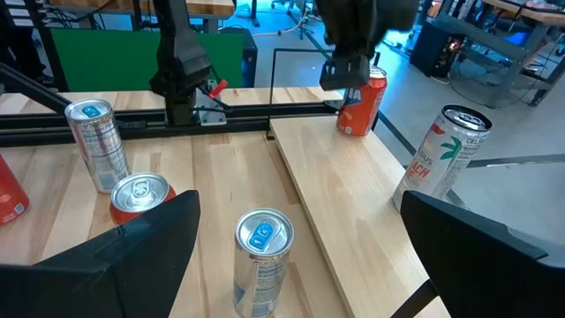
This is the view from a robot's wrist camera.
(1) Project the fingertip-to-red cola can @ (x=364, y=97) vector onto the approach axis: how long is it?
(A) 0.395 m (B) 0.253 m (C) 0.162 m
Solution: A
(2) Project the fingertip-to-orange can @ (x=14, y=200) vector onto the approach axis: how long is it?
(A) 0.106 m (B) 0.049 m (C) 0.229 m
Solution: C
(3) Looking at the gripper, is the orange can @ (x=14, y=200) off to its left or its right?
(A) left (B) right
Solution: A
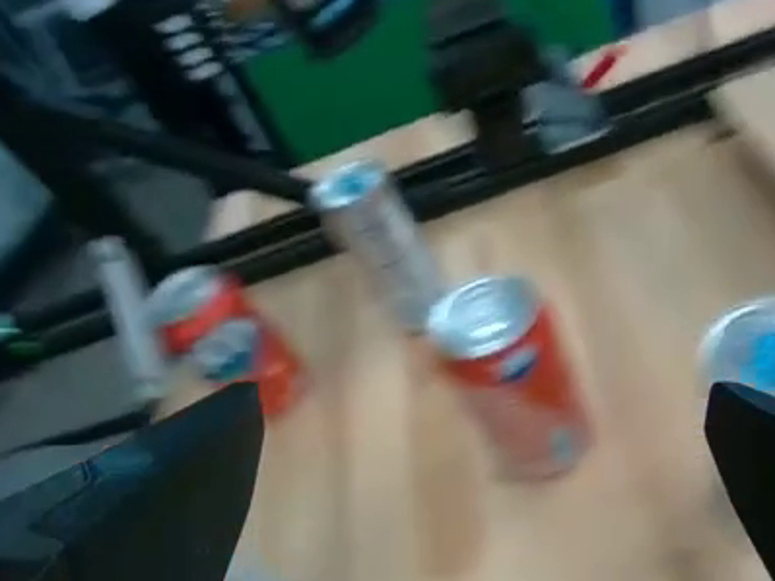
(4) Project the fingertip-to-red cola can @ (x=214, y=329) vector onto the approach axis: how long is it?
(A) 0.300 m (B) 0.515 m (C) 0.174 m (D) 0.886 m
Solution: A
(5) Project the fingertip-to-orange can @ (x=490, y=321) vector onto the approach axis: how long is it?
(A) 0.300 m (B) 0.464 m (C) 0.193 m (D) 0.720 m
Solution: C
(6) Looking at the gripper, is the red cola can @ (x=214, y=329) off to its left or its right?
(A) right (B) left
Solution: B
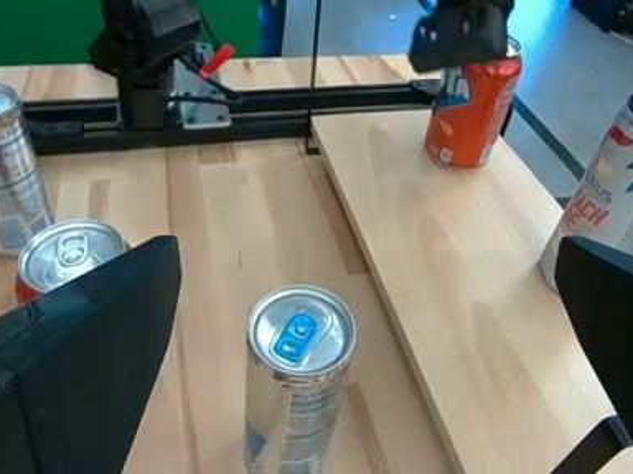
(7) Project the fingertip-to-orange can @ (x=472, y=104) vector onto the approach axis: how long is it?
(A) 0.193 m (B) 0.097 m (C) 0.387 m
Solution: C
(8) Looking at the gripper, is the orange can @ (x=472, y=104) off to its left or its right?
(A) right (B) left
Solution: A
